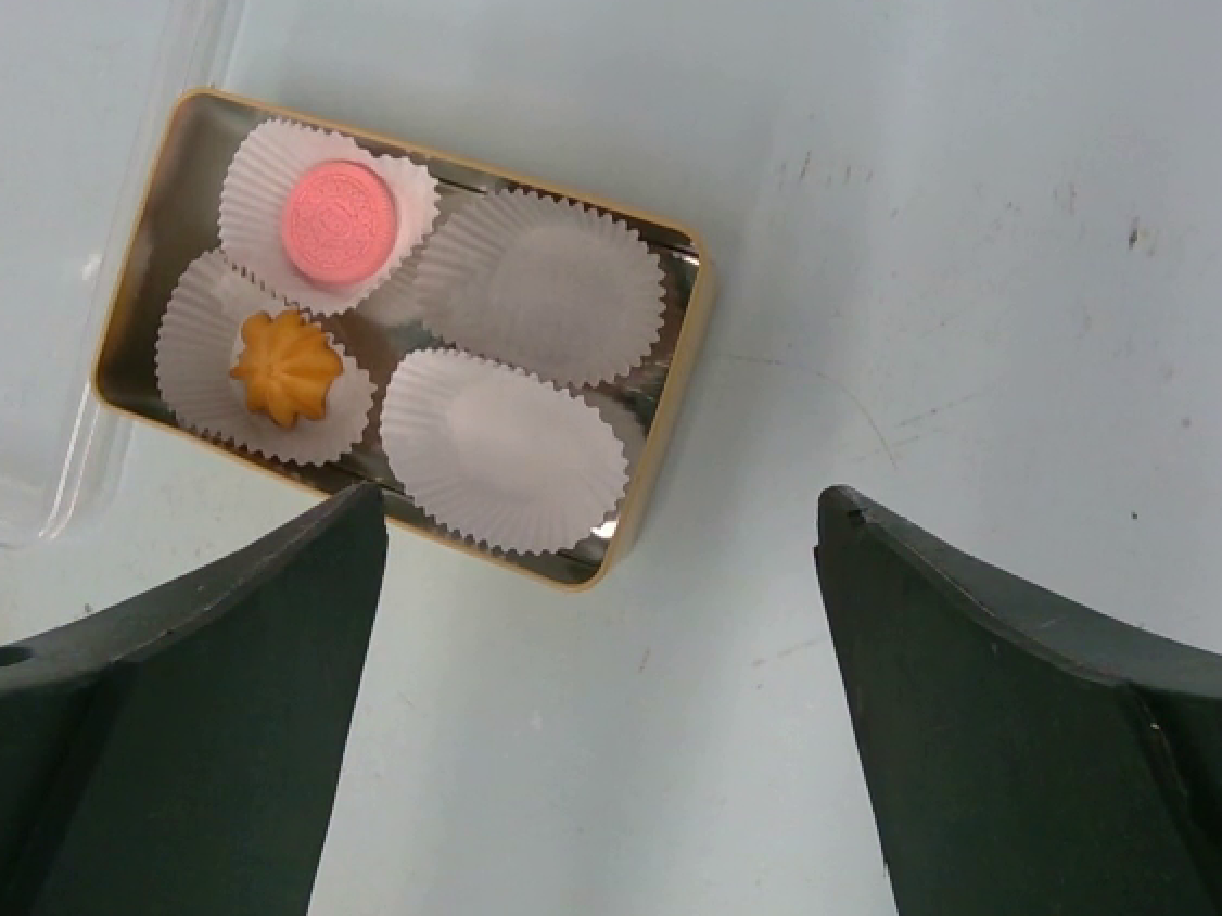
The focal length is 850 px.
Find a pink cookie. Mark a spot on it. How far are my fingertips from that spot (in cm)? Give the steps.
Where the fingertips would meet: pixel (597, 502), depth ≈ 14.9 cm
Pink cookie: pixel (341, 211), depth ≈ 29.3 cm
Forward = object depth − fingertip depth = 29.3 − 14.9 = 14.4 cm
Right of the fingertips ≈ -9.0 cm
Down from the fingertips ≈ -8.4 cm
Distance = √(forward² + right² + down²) = √(14.4² + (-9.0)² + (-8.4)²) = 18.9 cm
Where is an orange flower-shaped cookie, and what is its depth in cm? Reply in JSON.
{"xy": [287, 367], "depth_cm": 30.6}
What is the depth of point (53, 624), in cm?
34.6
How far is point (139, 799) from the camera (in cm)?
7.2
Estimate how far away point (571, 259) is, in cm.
27.9
